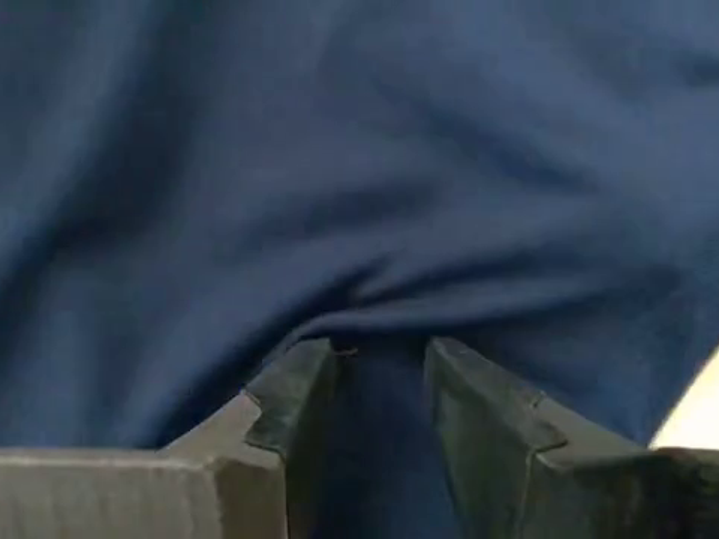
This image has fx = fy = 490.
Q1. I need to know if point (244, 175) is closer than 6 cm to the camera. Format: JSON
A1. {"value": false}

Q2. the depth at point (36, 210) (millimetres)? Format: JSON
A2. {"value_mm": 96}

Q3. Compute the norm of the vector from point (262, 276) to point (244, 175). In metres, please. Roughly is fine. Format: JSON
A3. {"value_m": 0.02}

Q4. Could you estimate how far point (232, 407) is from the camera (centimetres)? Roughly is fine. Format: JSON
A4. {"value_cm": 7}

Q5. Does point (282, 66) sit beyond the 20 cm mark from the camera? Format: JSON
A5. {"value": false}

